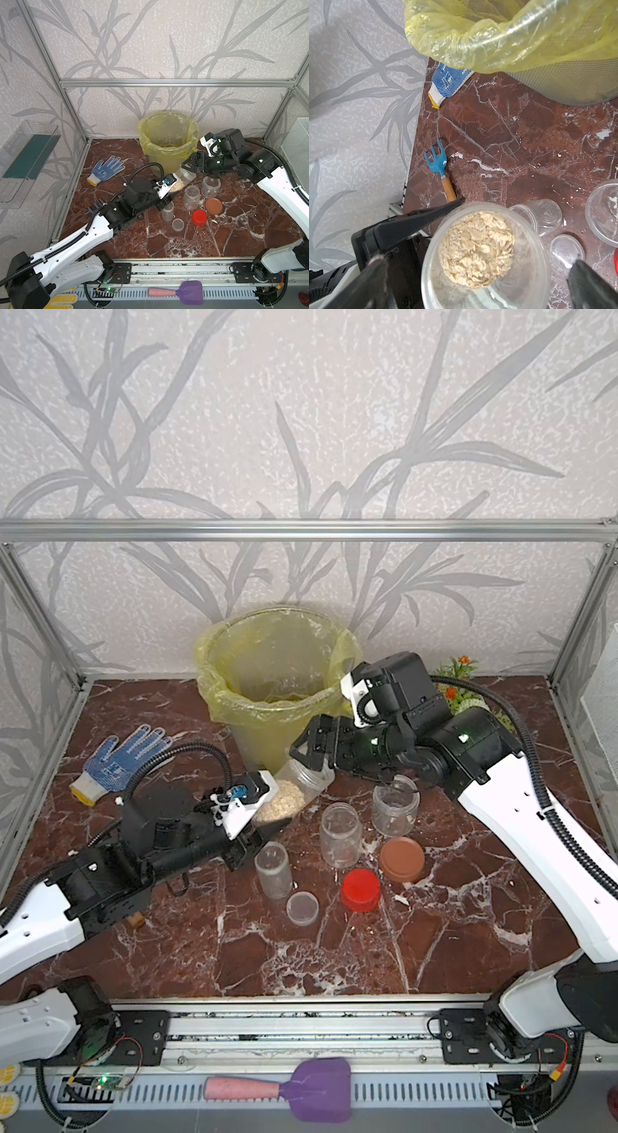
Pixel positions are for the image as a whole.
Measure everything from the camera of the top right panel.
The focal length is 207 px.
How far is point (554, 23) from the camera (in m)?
0.128
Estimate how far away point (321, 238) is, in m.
0.632
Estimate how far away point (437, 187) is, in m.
0.605
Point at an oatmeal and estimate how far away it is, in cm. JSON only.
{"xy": [476, 249], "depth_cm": 15.5}
